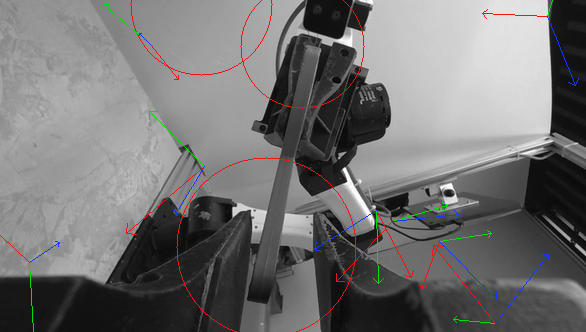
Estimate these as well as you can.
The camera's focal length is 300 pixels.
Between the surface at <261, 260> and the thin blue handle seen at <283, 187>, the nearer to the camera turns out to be the surface at <261, 260>.
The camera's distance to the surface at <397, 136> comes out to 78 centimetres.
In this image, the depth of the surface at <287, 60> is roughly 27 centimetres.
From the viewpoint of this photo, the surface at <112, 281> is 42 centimetres away.
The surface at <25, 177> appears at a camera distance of 35 centimetres.
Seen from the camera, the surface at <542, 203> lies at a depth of 282 centimetres.
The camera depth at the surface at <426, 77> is 70 centimetres.
